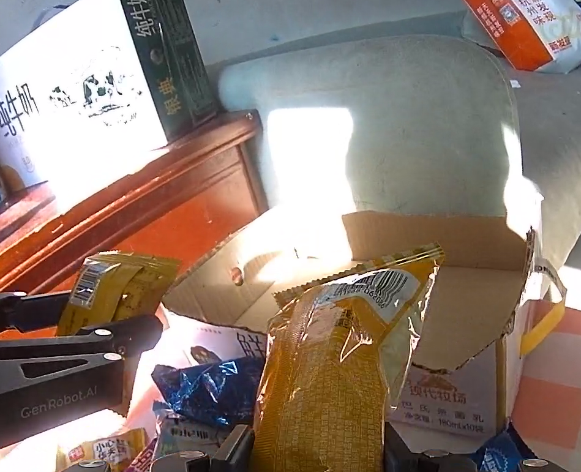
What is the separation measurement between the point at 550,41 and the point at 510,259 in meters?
0.96

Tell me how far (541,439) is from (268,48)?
3.271 feet

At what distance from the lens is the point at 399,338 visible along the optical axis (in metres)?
0.14

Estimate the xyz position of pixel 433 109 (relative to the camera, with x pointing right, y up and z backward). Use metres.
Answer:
(0.122, 0.115, -0.380)

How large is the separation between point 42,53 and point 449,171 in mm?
478

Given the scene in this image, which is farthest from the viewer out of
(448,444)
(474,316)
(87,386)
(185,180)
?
(185,180)

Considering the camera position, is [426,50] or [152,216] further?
[152,216]

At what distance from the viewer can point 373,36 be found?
3.936 ft

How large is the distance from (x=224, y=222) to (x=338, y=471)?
454 millimetres

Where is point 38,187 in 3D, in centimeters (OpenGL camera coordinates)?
(-34.4, 8.0, -56.2)

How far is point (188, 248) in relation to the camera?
0.51 meters

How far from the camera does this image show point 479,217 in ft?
1.28

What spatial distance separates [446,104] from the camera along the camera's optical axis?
0.37m

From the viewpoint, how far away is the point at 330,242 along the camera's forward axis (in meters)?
0.50

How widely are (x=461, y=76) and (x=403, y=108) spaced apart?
0.213ft

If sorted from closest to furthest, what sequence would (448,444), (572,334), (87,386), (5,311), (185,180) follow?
(87,386), (5,311), (448,444), (572,334), (185,180)

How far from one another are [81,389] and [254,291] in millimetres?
341

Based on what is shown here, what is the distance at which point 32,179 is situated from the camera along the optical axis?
0.59 m

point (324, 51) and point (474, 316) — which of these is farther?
point (324, 51)

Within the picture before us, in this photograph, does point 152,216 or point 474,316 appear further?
point 152,216

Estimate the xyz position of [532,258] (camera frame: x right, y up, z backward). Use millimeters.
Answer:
(158, -9, -271)

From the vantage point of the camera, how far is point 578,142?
0.65 meters

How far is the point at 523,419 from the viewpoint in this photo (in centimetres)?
26.2
